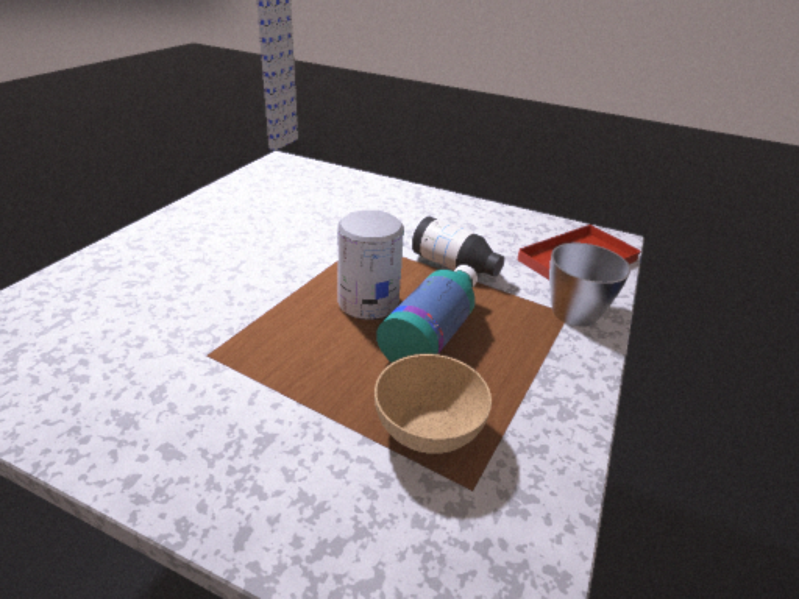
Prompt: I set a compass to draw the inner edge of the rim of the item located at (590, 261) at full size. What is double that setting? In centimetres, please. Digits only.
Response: 8.5

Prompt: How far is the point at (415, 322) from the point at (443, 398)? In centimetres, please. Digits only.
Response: 7.9

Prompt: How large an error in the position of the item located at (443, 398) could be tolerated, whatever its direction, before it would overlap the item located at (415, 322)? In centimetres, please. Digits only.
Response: 1.2

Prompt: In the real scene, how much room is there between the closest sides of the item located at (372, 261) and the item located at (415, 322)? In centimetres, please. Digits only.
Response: 2.2

